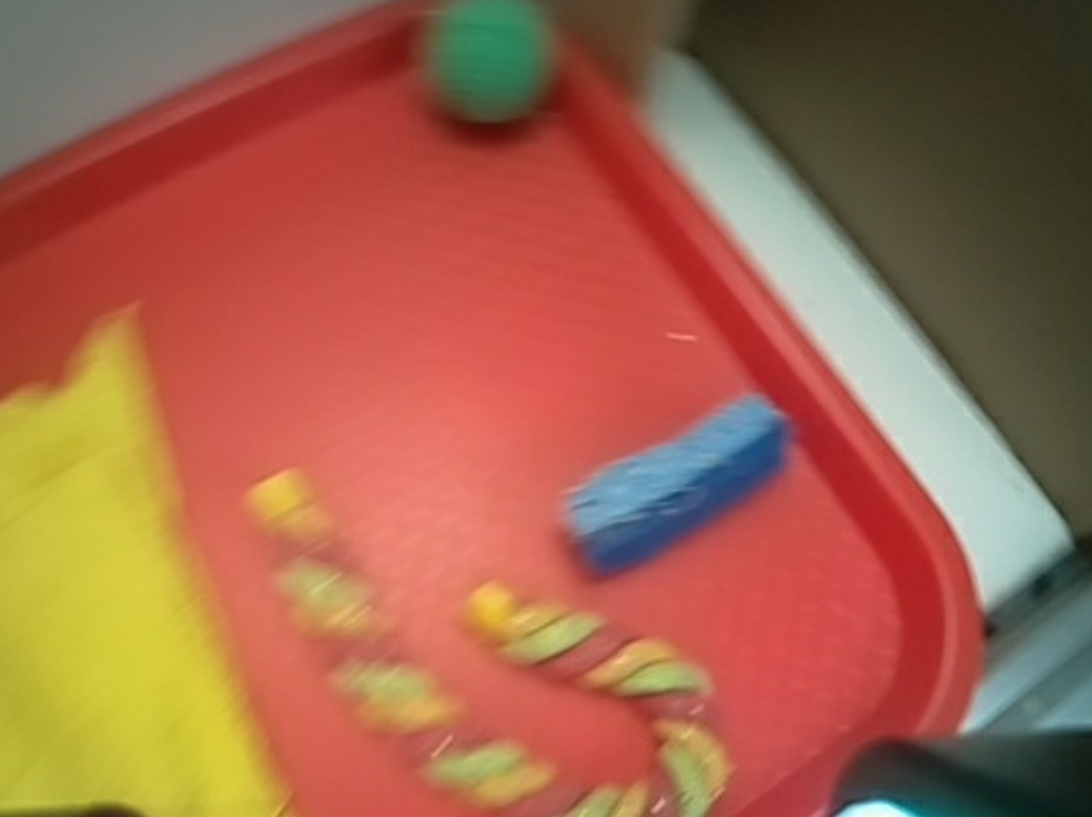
Query: Can you tell whether the blue sponge is broader than 1 centimeter?
a. No b. Yes
Result: b
Query: The blue sponge: how long?
a. 7.5 centimeters b. 4.8 centimeters
Result: a
Query: distance the yellow cloth located at (x=69, y=619) and the green ball located at (x=493, y=54)
a. 40.9 centimeters b. 12.6 centimeters c. 73.7 centimeters d. 22.7 centimeters
Result: d
Query: Tell me how far it is between the blue sponge located at (x=674, y=482) and the red tray located at (x=513, y=243).
a. 23.1 centimeters b. 10.6 centimeters
Result: b
Query: Estimate the camera's range to the blue sponge.
a. 24.4 centimeters b. 15.9 centimeters
Result: a
